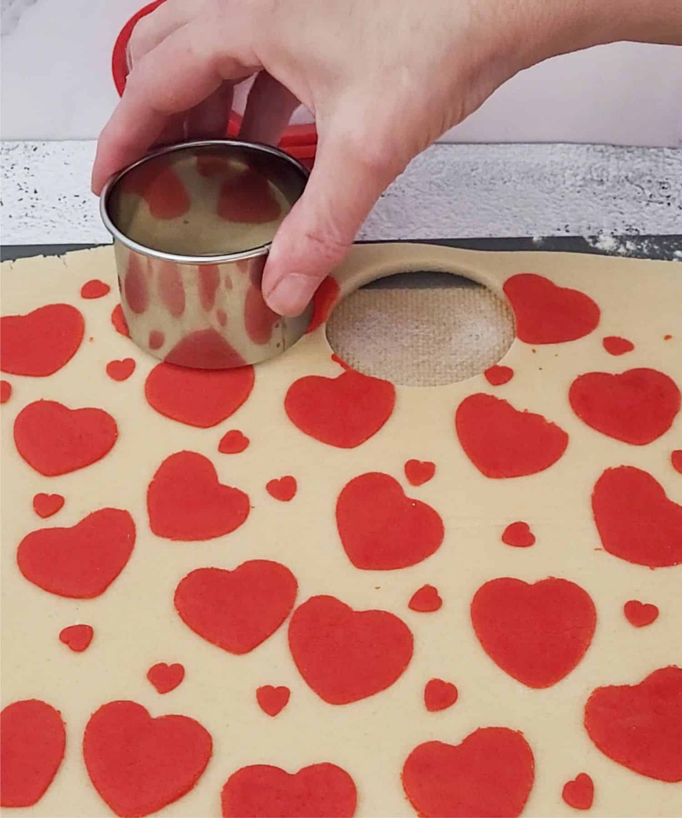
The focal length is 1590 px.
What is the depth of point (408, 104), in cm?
38.1
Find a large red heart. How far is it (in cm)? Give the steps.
Pixel: (533, 627)
Edge pixels: (471, 611), (590, 640)
Size in the image = √((590 − 471)² + (640 − 611)²) = 122 px
Physical size ≈ 3.0 cm
Depth = focal length × physical size ÷ size in the image = 1590 × 3.0 ÷ 122 = 39.1 cm
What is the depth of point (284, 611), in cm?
39.0
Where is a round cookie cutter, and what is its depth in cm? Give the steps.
Pixel: (203, 249)
Edge pixels: (200, 142), (205, 367)
Size in the image = √((205 − 200)² + (367 − 142)²) = 225 px
Physical size ≈ 6.4 cm
Depth = focal length × physical size ÷ size in the image = 1590 × 6.4 ÷ 225 = 45.2 cm
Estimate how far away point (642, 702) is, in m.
0.375
